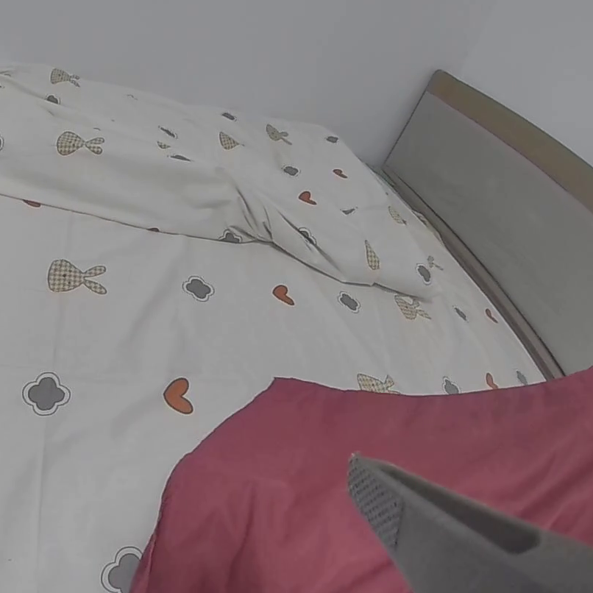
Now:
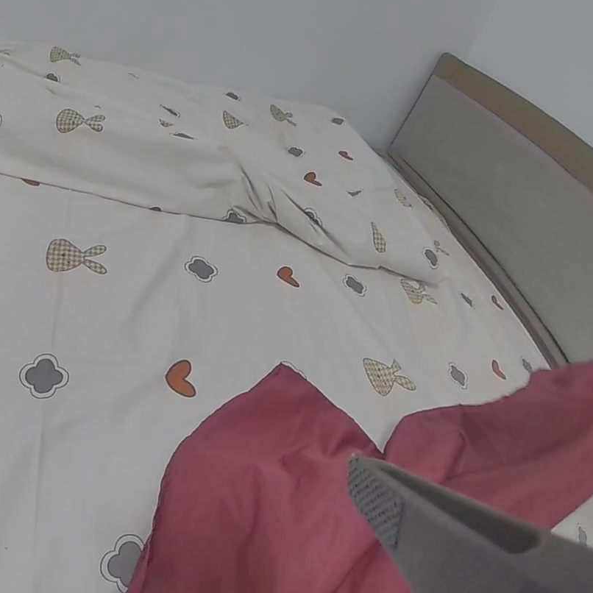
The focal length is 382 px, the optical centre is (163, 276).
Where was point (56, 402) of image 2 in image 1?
[58, 419]
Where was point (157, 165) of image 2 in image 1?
[155, 187]
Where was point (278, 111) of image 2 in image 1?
[274, 130]
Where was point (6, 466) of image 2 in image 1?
[10, 481]
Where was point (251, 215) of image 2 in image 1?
[247, 235]
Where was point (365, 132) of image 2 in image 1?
[359, 150]
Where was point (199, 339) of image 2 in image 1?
[196, 357]
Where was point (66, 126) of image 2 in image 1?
[67, 149]
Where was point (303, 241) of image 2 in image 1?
[298, 260]
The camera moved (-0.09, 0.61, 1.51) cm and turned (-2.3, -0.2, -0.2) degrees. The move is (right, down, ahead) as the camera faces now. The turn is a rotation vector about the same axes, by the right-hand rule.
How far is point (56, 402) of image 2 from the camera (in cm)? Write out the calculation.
Match in image 1: (58, 419)
Lens distortion: too large to triangulate
Estimated depth ≈ 35.0 cm
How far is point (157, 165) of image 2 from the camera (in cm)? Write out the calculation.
Match in image 1: (155, 187)
Lens distortion: small
With the camera's turn undone = (155, 187) rotated by (2.3, 0.2, 0.2) degrees = (157, 171)
Shift in y = 171 − 165 = 6 px, too small to triangulate
Estimated depth ≈ 61.3 cm
